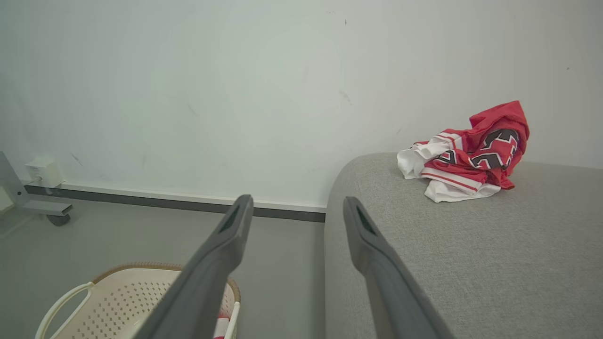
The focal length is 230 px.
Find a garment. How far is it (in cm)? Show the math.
Pixel: (468, 158)
Opposite edges: (457, 130), (484, 197)
Size in pixels = sqrt((484 - 457)^2 + (197 - 130)^2) = 72 px
True size: about 10.9 cm
Depth = focal length * true size / size in pixels = 230 * 10.9 / 72 = 34.8 cm
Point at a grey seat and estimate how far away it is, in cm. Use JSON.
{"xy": [501, 252], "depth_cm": 24.4}
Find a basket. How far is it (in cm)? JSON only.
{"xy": [126, 291], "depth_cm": 46.7}
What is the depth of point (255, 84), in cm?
60.0
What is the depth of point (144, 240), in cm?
71.3
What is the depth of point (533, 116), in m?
0.571
